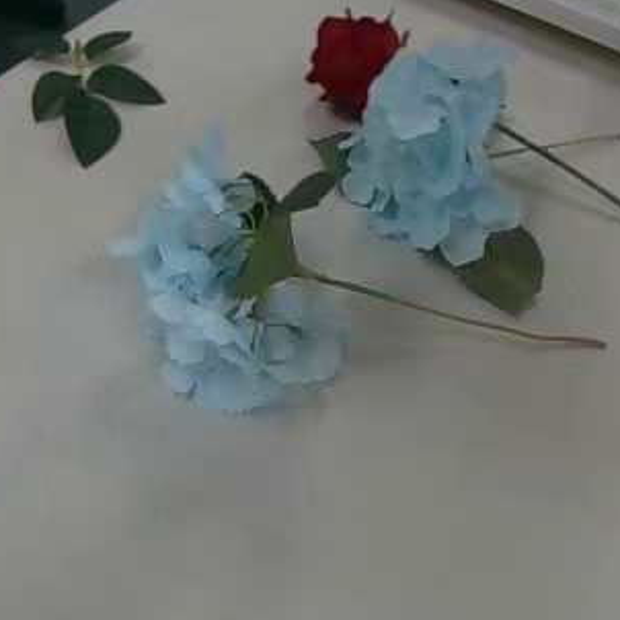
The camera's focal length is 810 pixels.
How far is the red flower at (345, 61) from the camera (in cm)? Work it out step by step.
Actual size ~ 7.2 cm
Endpoints: (324, 99), (371, 17)
Size in pixels = sqrt((371 - 324)**2 + (99 - 17)**2) = 95 px
Depth = focal length * actual size / size in pixels = 810 * 7.2 / 95 = 61.4 cm
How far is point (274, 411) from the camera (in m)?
0.468
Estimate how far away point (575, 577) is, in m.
0.442
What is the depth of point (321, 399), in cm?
48.1
